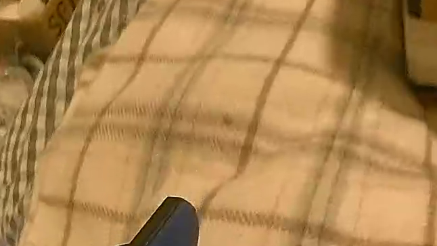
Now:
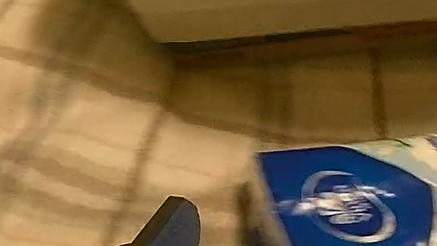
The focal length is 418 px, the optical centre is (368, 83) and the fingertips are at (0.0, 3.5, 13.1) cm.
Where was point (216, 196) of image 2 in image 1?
out of view
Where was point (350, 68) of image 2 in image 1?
out of view
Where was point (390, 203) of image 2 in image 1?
out of view
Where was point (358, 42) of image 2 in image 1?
out of view
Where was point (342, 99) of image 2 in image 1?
out of view
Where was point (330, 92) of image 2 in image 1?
out of view
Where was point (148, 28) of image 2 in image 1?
[412, 73]
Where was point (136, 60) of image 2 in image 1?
[402, 93]
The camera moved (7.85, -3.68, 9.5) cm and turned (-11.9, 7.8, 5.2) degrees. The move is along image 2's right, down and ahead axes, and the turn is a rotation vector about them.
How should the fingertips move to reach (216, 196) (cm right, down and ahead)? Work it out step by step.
Same point in image 1: out of view, so can't triangulate
Depth ≈ 12.2 cm
Right of the camera ≈ -4.8 cm
Down from the camera ≈ 3.5 cm
From the fingertips = (right, down, depth) − fingertips = (-4.8, 3.5, 12.2) − (0.0, 3.5, 13.1) = (-4.8, 0.0, -0.9) cm
Between the fingers? maybe
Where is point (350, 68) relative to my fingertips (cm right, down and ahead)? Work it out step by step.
Same point in image 1: out of view, so can't triangulate
Depth ≈ 18.7 cm
Right of the camera = (x − centre x) × depth ÷ focal length = (350 − 368) × 18.7 ÷ 418 = -0.8 cm
Down from the camera = (y − centre y) × depth ÷ focal length = (68 − 83) × 18.7 ÷ 418 = -0.7 cm
From the fingertips = (right, down, depth) − fingertips = (-0.8, -0.7, 18.7) − (0.0, 3.5, 13.1) = (-0.8, -4.2, 5.6) cm
Between the fingers? no
